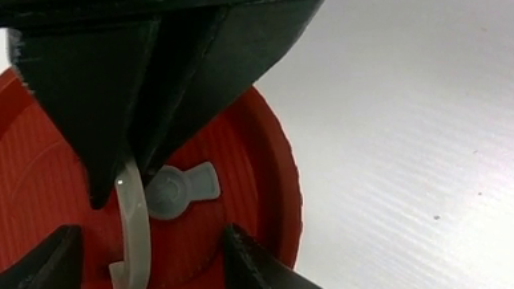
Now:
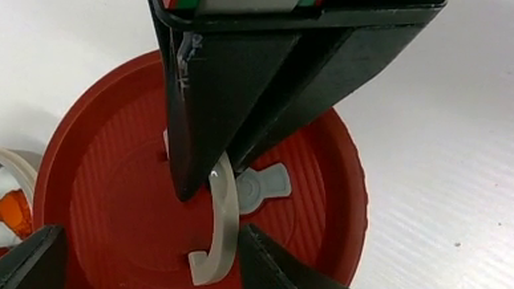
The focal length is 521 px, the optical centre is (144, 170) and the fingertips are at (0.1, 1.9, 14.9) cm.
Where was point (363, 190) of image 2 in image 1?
[296, 188]
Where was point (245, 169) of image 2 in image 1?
[156, 171]
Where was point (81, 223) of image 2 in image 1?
out of view
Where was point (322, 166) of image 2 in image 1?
[253, 162]
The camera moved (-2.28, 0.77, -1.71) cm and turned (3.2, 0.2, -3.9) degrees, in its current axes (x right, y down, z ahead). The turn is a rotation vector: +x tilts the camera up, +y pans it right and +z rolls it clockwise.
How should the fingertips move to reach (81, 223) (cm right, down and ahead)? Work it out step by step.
In image 1: out of view, so can't triangulate
Depth ≈ 18.3 cm
Right of the camera = (x - centre x) * depth / focal length = (81 - 144) * 18.3 / 521 = -2.2 cm
Down from the camera = (y - centre y) * depth / focal length = (223 - 170) * 18.3 / 521 = 1.9 cm
From the fingertips = (right, down, depth) - fingertips = (-2.2, 1.9, 18.3) - (0.1, 1.9, 14.9) = (-2.3, 0.0, 3.4) cm
Would the fingertips close on that exact spot? no
